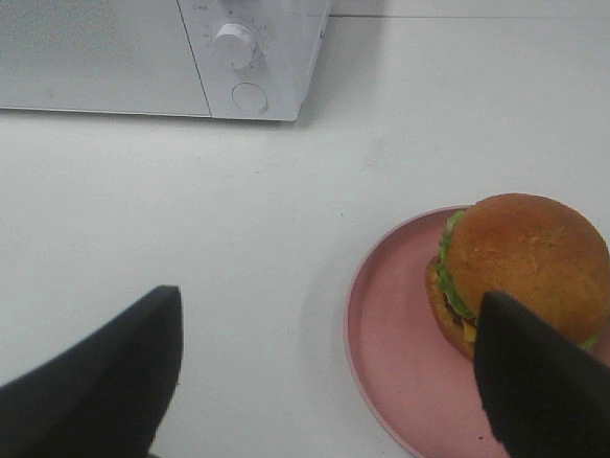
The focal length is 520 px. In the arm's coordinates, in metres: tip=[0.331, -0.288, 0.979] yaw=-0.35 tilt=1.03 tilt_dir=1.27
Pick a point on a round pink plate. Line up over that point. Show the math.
Round pink plate: pixel (392, 350)
Going straight down, the gripper lands: below the picture
Error right in the picture ≈ 0.027 m
Error up in the picture ≈ 0.089 m
Picture right, in the arm's axes = (cos(yaw), sin(yaw)) = (cos(-0.35), sin(-0.35)) = (0.939, -0.343)
Picture up, in the arm's axes = (-sin(yaw), cos(yaw)) = (0.343, 0.939)
Move = error right × picture right + error up × picture up = 0.027 × (0.939, -0.343) + 0.089 × (0.343, 0.939) = (0.056, 0.074) m
Target = tip + move = (0.331, -0.288) + (0.056, 0.074) = (0.387, -0.214) m
Length of the move = √(0.056² + 0.074²) = 0.093 m
Lined up already (within 0.02 m)? 0.093 ≥ 0.02, so no
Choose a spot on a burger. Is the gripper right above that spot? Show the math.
Burger: pixel (528, 256)
Going straight down, the gripper lands: below the picture
Error right in the picture ≈ 0.103 m
Error up in the picture ≈ 0.105 m
Picture right, in the arm's axes = (cos(yaw), sin(yaw)) = (cos(-0.35), sin(-0.35)) = (0.939, -0.343)
Picture up, in the arm's axes = (-sin(yaw), cos(yaw)) = (0.343, 0.939)
Move = error right × picture right + error up × picture up = 0.103 × (0.939, -0.343) + 0.105 × (0.343, 0.939) = (0.133, 0.063) m
Target = tip + move = (0.331, -0.288) + (0.133, 0.063) = (0.464, -0.225) m
Length of the move = √(0.133² + 0.063²) = 0.147 m
Lined up (within 0.02 m)? 0.147 ≥ 0.02, so no
